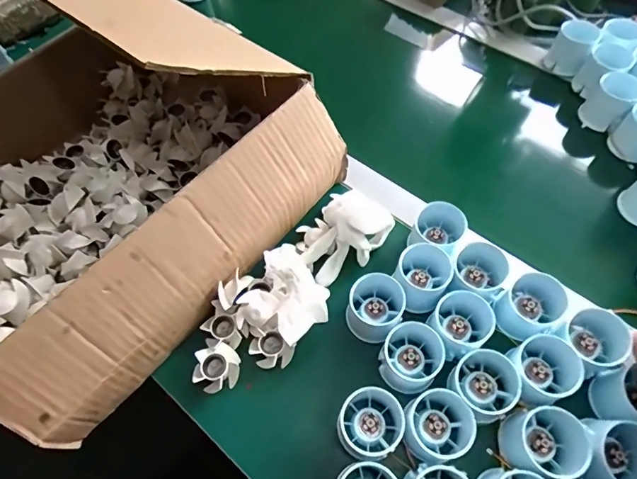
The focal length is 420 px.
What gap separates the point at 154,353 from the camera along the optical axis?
394 millimetres

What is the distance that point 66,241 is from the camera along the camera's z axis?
42.6 cm

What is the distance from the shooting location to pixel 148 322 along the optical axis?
37.1 centimetres

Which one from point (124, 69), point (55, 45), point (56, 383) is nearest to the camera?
point (56, 383)

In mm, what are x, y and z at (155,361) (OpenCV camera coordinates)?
(-156, 116, 403)

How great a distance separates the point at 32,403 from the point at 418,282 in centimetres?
34.6

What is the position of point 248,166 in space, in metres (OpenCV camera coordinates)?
(-0.066, -0.068, 0.399)

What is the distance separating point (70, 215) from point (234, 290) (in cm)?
19.5

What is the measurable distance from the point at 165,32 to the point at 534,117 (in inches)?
39.96

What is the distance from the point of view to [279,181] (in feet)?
1.40

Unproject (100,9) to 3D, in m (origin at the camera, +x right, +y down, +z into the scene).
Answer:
(-0.240, -0.253, 0.466)

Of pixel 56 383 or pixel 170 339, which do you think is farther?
pixel 170 339

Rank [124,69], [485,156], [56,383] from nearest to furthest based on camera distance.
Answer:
[56,383] → [124,69] → [485,156]

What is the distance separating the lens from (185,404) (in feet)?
1.29

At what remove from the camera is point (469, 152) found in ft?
3.40

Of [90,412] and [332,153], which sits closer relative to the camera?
[90,412]

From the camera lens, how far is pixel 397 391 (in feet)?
1.28

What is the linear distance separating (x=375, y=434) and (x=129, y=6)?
1.776 ft

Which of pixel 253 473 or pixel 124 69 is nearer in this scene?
pixel 253 473

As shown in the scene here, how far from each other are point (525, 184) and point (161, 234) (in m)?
0.93

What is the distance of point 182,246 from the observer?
0.38 meters

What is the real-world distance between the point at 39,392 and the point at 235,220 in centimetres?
20.9

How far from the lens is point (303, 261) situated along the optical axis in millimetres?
447
